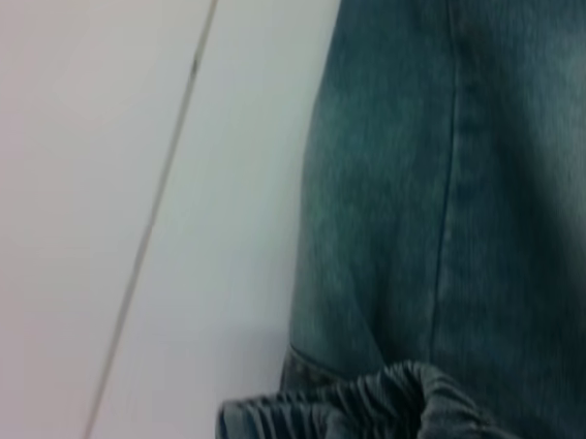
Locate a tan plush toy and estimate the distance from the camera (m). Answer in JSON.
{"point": null, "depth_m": null}

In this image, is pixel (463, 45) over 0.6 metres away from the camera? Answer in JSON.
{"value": false}

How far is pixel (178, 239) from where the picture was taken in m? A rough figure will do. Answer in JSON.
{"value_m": 0.34}

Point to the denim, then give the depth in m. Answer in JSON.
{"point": [475, 166], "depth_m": 0.26}

